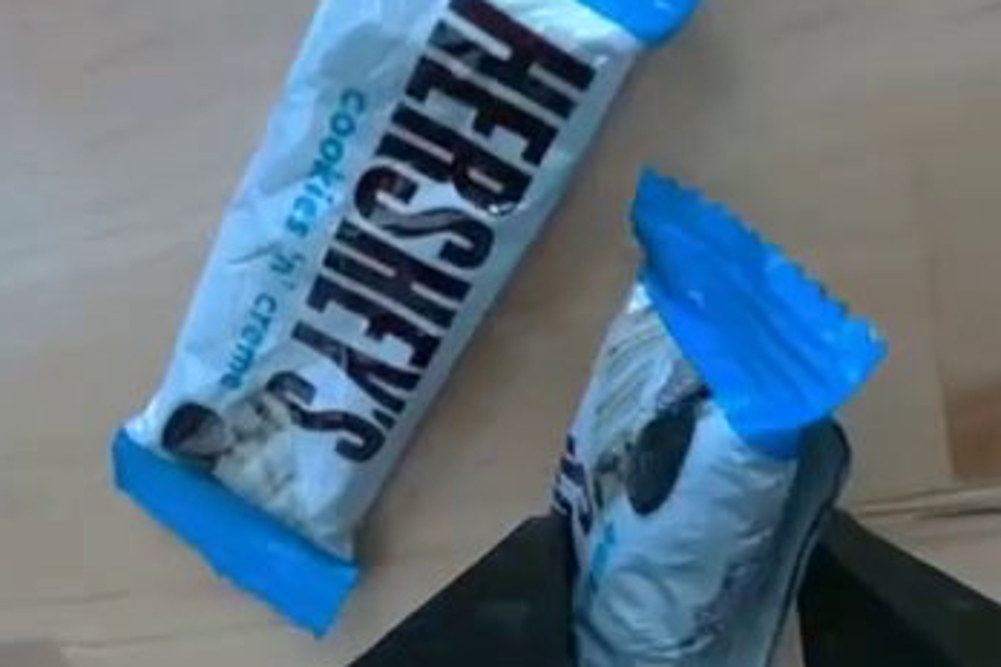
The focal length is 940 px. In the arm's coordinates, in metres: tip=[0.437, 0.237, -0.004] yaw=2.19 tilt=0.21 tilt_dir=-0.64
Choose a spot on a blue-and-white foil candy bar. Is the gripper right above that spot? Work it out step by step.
Blue-and-white foil candy bar: pixel (683, 498)
Spot straight below the gripper: (698, 552)
Offset right in the image ≈ 0.000 m
Offset up in the image ≈ 0.017 m
Image right, in the arm's axes = (cos(yaw), sin(yaw)) = (cos(2.19), sin(2.19)) = (-0.580, 0.814)
Image up, in the arm's axes = (-sin(yaw), cos(yaw)) = (-0.814, -0.580)
Move = offset right × image right + offset up × image up = 0.000 × (-0.580, 0.814) + 0.017 × (-0.814, -0.580) = (-0.014, -0.010) m
Target = tip + move = (0.437, 0.237) + (-0.014, -0.010) = (0.423, 0.227) m
Length of the move = √((-0.014)² + (-0.010)²) = 0.017 m
Lined up (within 0.02 m)? 0.017 < 0.02, so yes
